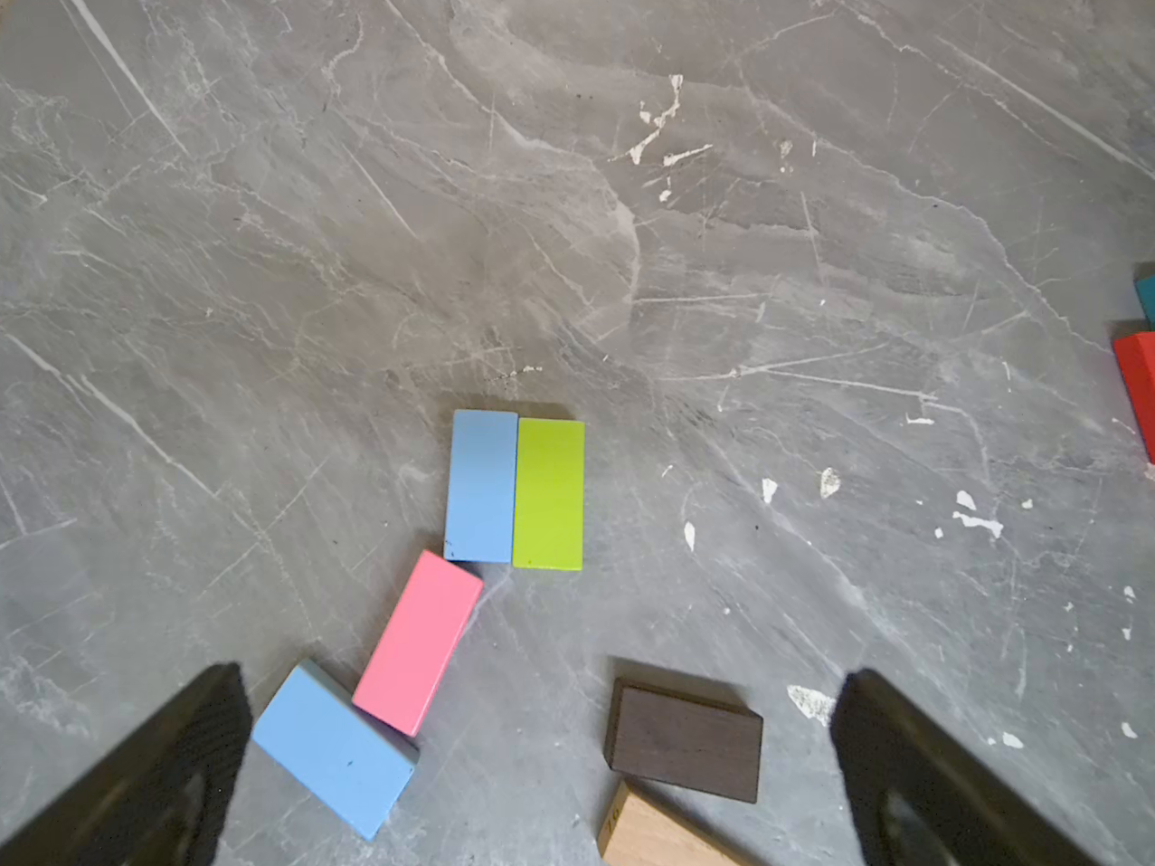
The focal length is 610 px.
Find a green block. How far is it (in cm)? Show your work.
Pixel: (547, 491)
Edges: (516, 493), (584, 496)
Span in pixels = sqrt((584 - 516)^2 + (496 - 493)^2) = 68 px
Real span: about 3.0 cm
Distance = focal length * real span / span in pixels = 610 * 3.0 / 68 = 26.9 cm
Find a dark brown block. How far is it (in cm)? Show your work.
Pixel: (684, 743)
Edges: (608, 722), (759, 755)
Span in pixels = sqrt((759 - 608)^2 + (755 - 722)^2) = 155 px
Real span: about 6.1 cm
Distance = focal length * real span / span in pixels = 610 * 6.1 / 155 = 24.0 cm
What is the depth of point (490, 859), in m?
0.241
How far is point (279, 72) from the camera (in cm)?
32.8
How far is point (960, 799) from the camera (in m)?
0.065
